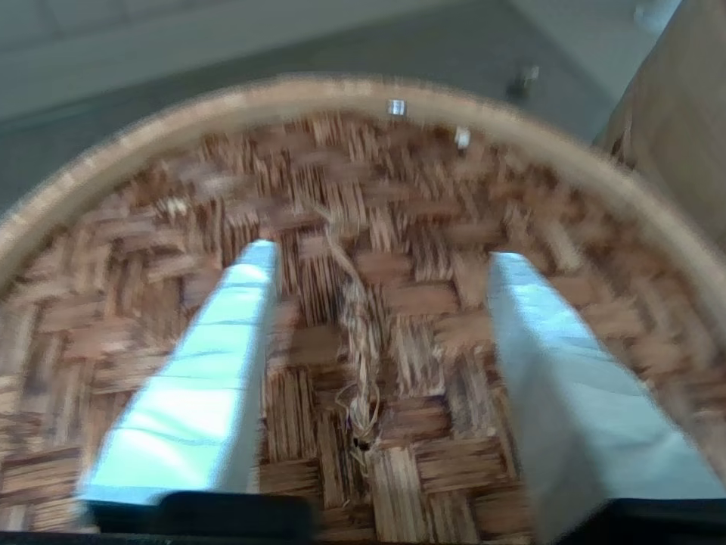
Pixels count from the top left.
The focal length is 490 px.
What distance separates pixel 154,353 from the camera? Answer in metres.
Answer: Somewhere near 0.150 m.
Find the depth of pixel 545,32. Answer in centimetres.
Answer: That's 60.5 cm.
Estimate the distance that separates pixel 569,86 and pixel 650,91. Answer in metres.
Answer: Around 0.358 m.
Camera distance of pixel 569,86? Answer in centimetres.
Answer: 55.8 cm or so.
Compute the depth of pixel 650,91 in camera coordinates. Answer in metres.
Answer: It's roughly 0.236 m from the lens.
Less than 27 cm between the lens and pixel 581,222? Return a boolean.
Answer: true
